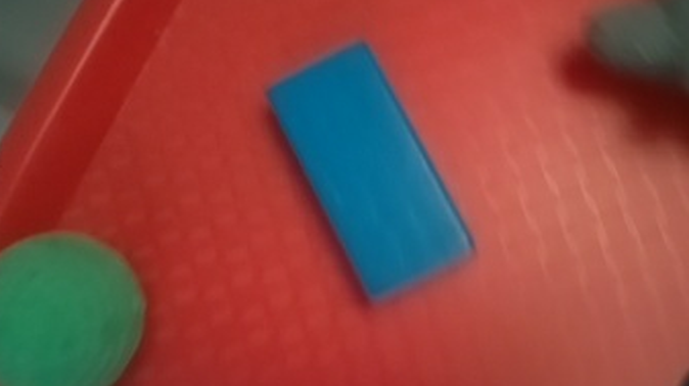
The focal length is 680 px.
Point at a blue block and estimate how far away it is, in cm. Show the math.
Position in the image: (399, 225)
Endpoints: (315, 63), (424, 276)
Size in the image = sqrt((424 - 315)**2 + (276 - 63)**2) = 239 px
Physical size ~ 6.2 cm
Distance = focal length * physical size / size in the image = 680 * 6.2 / 239 = 17.6 cm
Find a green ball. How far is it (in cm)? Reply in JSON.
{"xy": [58, 307], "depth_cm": 14.9}
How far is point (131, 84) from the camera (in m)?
0.18
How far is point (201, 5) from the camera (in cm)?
18.8
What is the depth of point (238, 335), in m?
0.17
